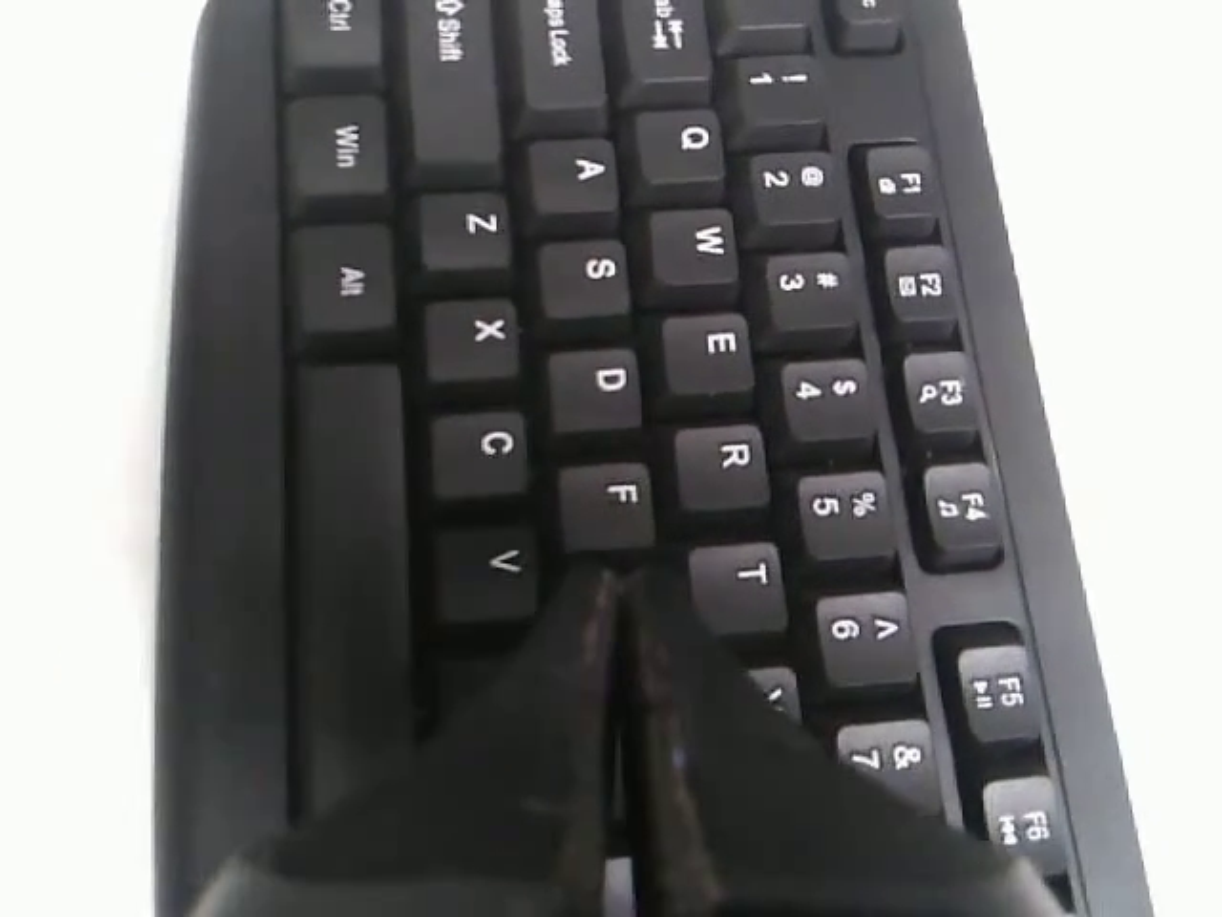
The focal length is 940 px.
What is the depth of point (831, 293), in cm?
15.8
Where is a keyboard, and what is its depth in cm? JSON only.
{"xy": [558, 281], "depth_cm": 15.5}
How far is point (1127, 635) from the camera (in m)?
0.168
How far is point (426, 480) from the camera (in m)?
0.146
